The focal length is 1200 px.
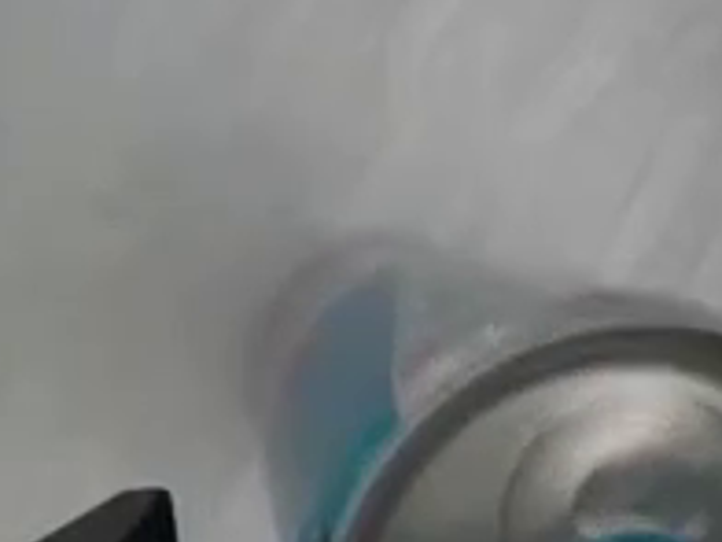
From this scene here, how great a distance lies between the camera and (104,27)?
221mm

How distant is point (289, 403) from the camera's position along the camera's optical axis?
0.23m

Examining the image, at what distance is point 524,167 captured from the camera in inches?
9.16

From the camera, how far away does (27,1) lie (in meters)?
0.22

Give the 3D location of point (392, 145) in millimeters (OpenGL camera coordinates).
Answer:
(6, 24, -229)

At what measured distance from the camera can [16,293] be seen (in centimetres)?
22.2

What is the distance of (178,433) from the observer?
8.95 inches

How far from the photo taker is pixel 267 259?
8.96 inches

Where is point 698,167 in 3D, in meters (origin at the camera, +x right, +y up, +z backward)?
(0.067, 0.020, -0.237)

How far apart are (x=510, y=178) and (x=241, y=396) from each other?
0.07 meters

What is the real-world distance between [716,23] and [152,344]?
126 mm

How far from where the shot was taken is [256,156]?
0.23 metres

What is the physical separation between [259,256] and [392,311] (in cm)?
2.7

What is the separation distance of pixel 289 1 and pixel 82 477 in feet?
0.32

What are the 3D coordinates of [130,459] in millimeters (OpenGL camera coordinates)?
(-43, -36, -226)

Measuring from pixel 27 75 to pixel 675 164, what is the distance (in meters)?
0.12

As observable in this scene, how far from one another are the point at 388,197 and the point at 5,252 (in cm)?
7.1

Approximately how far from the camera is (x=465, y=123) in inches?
9.09
